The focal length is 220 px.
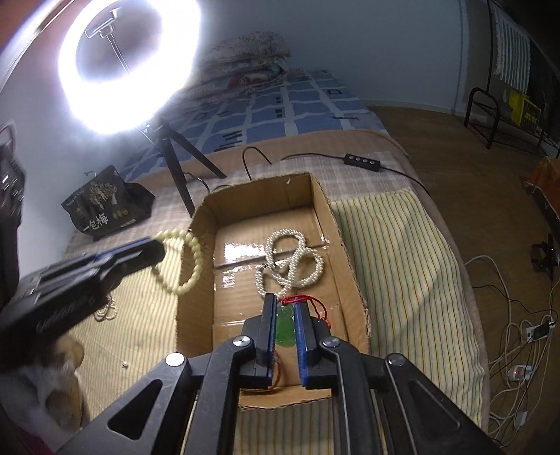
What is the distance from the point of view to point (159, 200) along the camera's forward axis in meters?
0.436

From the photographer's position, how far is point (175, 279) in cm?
29.9

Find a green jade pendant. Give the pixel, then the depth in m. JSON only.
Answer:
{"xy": [285, 327], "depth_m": 0.123}

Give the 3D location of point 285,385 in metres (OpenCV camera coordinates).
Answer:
(0.004, 0.148, 0.189)

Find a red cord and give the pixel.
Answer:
[298,299]

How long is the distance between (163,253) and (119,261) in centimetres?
4.1

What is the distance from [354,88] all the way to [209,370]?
1.749 m

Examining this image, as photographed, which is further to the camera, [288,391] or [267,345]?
[288,391]

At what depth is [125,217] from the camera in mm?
386

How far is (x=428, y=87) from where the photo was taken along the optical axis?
3.477ft

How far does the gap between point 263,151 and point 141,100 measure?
0.291m

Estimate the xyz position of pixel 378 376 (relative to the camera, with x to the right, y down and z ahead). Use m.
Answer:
(0.036, 0.049, 0.063)

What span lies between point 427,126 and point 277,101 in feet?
3.637

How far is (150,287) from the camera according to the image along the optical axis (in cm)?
30.0

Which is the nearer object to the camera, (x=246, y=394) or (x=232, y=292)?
(x=246, y=394)

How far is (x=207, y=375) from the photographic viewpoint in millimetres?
60

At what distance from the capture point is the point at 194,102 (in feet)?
2.811

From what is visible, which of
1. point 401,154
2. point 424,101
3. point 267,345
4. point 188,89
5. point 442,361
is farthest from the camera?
point 424,101

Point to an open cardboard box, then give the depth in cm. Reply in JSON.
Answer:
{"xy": [200, 224], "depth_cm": 28.5}

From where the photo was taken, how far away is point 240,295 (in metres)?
0.262

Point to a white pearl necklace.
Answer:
[294,259]
